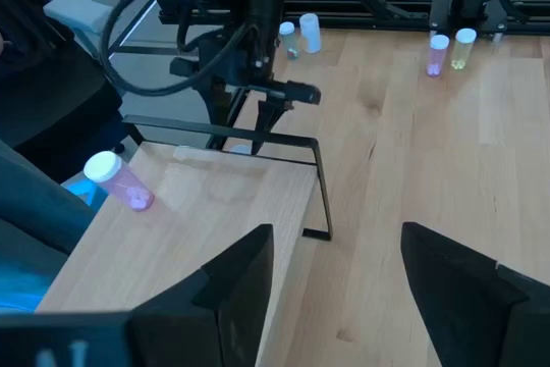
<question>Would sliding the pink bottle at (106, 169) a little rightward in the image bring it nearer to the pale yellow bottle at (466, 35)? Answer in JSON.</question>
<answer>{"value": "yes"}</answer>
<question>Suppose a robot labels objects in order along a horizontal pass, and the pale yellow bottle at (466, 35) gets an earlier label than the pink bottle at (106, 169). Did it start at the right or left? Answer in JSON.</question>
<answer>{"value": "right"}</answer>
